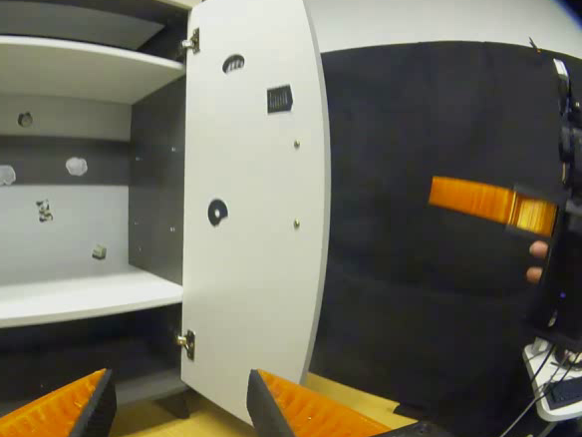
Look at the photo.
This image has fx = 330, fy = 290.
- Straight-line distance, the cabinet near <34, 173> to the surface at <436, 277>?
- Straight line: 1.213m.
- Straight-line distance, the surface at <272, 43> to the surface at <118, 167>?
- Straight line: 0.465m.
- Straight-line distance, the surface at <103, 192> to the surface at <109, 237>?
- Straight line: 0.120m.
